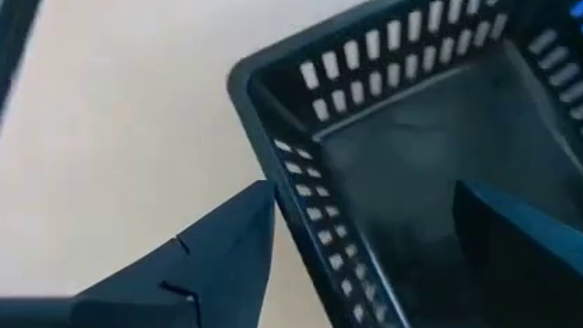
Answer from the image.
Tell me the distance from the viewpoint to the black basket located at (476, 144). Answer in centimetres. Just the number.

15.4

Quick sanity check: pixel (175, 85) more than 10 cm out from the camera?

Yes.

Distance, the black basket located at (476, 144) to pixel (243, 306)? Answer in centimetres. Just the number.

10.7

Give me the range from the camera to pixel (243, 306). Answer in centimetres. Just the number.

8.2

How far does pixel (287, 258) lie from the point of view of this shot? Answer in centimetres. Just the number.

15.2

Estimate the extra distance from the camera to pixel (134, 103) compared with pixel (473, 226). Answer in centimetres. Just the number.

7.2

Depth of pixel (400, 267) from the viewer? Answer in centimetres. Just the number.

15.2

